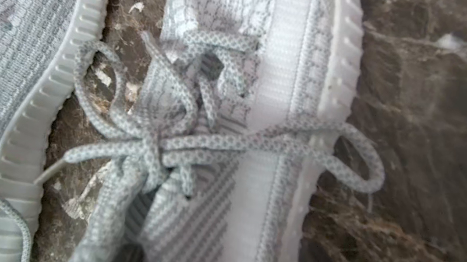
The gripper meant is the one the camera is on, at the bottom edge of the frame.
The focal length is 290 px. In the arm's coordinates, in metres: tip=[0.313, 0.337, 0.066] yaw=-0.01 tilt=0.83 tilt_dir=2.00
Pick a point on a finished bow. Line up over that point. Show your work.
Finished bow: at (159, 147)
Where the gripper would land: (219, 260)
Gap right in the image ≈ -0.012 m
Gap up in the image ≈ 0.032 m
Image right, in the arm's axes = (cos(yaw), sin(yaw)) = (cos(-0.01), sin(-0.01)) = (1.000, -0.010)
Image up, in the arm's axes = (-sin(yaw), cos(yaw)) = (0.010, 1.000)
Move = gap right * image right + gap up * image up = -0.012 * (1.000, -0.010) + 0.032 * (0.010, 1.000) = (-0.012, 0.032) m
New position = tip + move = (0.313, 0.337) + (-0.012, 0.032) = (0.301, 0.369) m
Length of the move = sqrt((-0.012)^2 + 0.032^2) = 0.034 m
Already lined up (within 0.02 m)? 0.034 >= 0.02, so no
